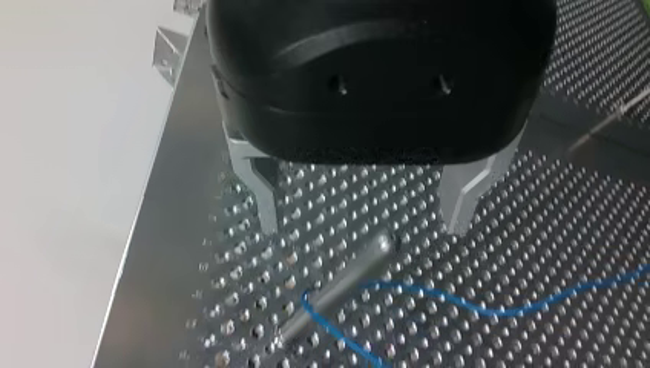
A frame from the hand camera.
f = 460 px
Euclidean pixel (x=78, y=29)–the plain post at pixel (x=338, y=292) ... 345 mm
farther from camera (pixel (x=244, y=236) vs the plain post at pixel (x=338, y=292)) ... Pixel (x=244, y=236)
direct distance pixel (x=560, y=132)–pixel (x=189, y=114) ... 444 mm
